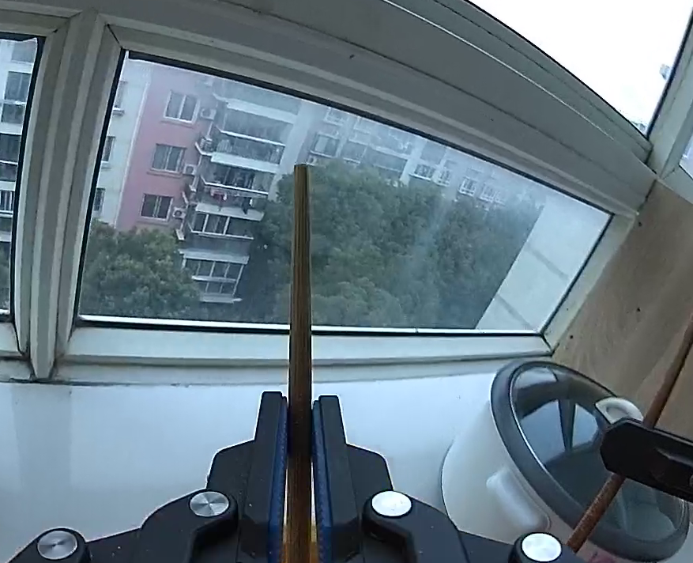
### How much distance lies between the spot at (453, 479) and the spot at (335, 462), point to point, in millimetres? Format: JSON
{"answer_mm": 407}

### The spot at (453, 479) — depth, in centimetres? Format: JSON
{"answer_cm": 44.9}

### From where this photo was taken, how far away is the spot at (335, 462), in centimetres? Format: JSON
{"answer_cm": 9.1}

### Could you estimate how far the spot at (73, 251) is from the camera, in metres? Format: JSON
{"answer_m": 0.379}

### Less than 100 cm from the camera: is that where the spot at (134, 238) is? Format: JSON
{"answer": true}

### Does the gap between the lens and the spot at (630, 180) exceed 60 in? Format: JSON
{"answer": false}

